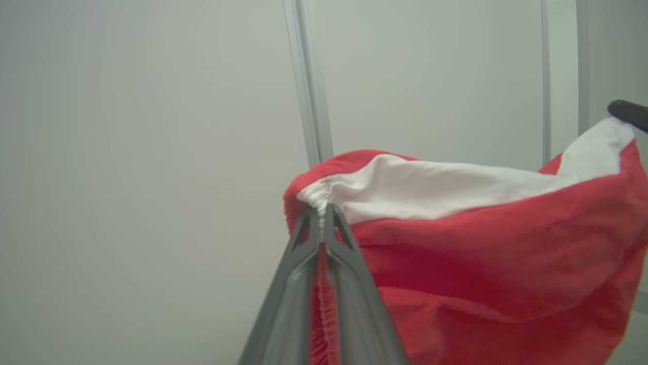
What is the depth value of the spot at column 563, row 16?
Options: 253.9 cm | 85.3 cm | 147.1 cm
85.3 cm

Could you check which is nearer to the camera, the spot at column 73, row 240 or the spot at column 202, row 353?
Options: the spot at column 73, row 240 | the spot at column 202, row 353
the spot at column 73, row 240

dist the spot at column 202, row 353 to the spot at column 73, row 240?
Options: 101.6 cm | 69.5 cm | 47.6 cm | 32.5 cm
32.5 cm

